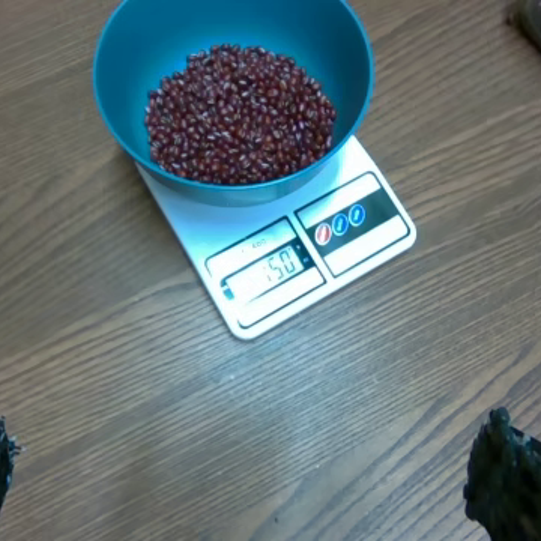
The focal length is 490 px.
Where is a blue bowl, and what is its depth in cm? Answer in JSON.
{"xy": [158, 30], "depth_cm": 33.4}
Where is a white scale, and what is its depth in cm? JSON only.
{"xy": [281, 250], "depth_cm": 34.4}
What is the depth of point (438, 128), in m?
0.396
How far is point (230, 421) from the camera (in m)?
0.327
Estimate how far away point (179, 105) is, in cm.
34.1
